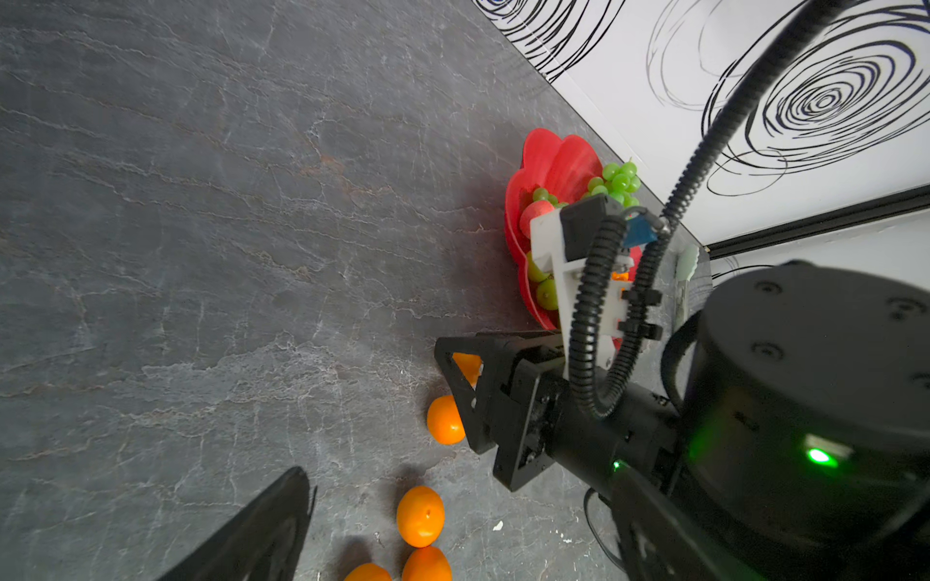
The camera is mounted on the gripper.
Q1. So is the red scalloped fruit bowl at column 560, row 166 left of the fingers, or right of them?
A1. It's right for the red scalloped fruit bowl.

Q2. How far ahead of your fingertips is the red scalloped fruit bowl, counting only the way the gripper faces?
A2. Roughly 13.8 inches.

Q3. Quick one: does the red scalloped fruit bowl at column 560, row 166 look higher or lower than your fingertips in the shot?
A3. In the shot, the red scalloped fruit bowl at column 560, row 166 appears higher than the fingertips.

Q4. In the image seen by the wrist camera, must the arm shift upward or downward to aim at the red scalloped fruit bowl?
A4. Direction: up.

